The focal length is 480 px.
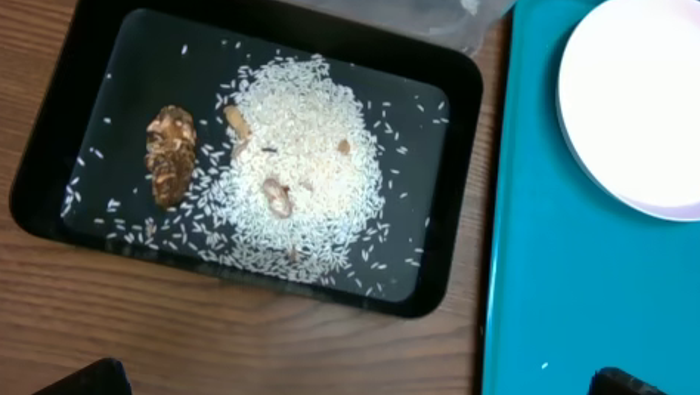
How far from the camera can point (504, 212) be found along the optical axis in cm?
35.1

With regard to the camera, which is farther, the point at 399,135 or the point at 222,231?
the point at 399,135

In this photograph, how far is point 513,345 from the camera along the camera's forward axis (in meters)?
0.337

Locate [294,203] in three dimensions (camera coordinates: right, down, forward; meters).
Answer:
(-0.039, 0.004, 0.337)

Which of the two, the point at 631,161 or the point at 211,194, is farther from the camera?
the point at 631,161

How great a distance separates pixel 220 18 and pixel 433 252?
22.4 cm

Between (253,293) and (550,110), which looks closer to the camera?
(253,293)

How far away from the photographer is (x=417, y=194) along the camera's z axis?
0.349 meters

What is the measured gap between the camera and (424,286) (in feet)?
1.077

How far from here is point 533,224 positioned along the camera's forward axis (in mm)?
357

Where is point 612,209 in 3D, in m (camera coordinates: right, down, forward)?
(0.203, 0.009, 0.366)

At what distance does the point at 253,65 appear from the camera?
353mm

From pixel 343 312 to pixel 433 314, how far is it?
0.065m

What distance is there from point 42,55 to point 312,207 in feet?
0.711

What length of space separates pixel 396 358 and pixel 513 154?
174 mm

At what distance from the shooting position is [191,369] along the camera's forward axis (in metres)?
0.314

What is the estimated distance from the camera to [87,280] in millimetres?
317

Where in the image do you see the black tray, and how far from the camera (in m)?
[49, 170], 0.309 m
